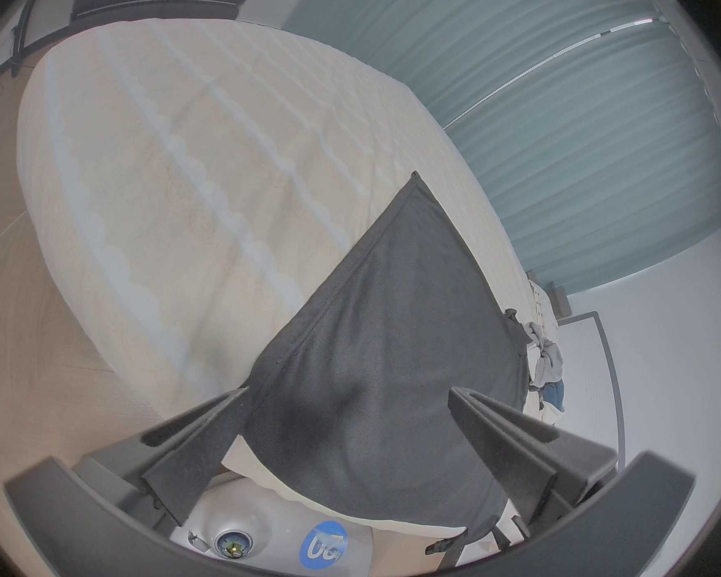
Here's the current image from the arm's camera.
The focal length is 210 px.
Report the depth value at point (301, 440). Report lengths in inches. 4.6
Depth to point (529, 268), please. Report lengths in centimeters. 159.4
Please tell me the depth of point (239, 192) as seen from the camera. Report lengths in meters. 0.135
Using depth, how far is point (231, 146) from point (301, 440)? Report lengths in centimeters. 22.5
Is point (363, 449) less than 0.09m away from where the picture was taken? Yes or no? no
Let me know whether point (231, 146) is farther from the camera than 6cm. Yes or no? yes
